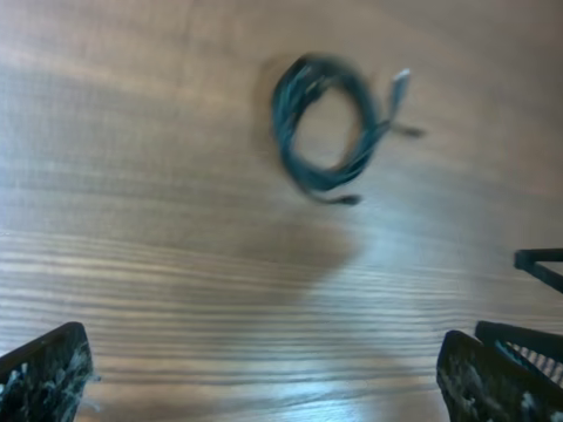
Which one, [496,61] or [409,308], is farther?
[496,61]

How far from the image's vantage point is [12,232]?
267 mm

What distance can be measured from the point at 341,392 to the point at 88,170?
32.6cm

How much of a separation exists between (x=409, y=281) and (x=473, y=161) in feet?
0.558

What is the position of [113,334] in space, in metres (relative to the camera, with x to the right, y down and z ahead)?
(-0.135, 0.099, 0.300)

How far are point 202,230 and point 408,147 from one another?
245 millimetres

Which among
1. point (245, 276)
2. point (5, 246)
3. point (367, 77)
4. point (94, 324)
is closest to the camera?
point (5, 246)

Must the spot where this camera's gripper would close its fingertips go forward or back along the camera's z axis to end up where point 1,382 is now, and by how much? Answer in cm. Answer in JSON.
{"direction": "back", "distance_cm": 3.2}

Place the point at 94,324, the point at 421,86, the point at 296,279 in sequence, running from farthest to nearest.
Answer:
the point at 421,86 > the point at 296,279 > the point at 94,324

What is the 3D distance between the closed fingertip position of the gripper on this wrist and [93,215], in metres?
0.243

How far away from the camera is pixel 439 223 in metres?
0.449

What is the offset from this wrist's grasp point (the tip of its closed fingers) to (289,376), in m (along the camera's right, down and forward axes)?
(0.011, 0.128, 0.277)

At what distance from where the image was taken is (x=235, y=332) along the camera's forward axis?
345mm

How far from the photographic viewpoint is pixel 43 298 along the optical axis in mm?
277

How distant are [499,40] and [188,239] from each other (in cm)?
45.2

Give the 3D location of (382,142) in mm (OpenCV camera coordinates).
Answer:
(107, -73, 408)

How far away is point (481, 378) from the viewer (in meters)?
0.079

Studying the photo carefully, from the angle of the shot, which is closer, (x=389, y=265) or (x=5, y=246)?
(x=5, y=246)

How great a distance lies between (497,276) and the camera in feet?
1.634

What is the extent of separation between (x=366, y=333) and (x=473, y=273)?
17.0cm

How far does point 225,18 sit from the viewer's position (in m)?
0.329

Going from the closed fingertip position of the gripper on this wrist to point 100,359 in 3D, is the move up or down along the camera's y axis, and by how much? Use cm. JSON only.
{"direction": "down", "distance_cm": 8.4}

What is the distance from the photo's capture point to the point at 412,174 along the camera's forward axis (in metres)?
0.428

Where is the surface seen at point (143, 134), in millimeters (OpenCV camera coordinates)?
(-111, -62, 303)

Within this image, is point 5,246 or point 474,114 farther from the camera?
point 474,114

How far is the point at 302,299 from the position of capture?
0.373 m

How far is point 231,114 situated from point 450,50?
0.283 meters
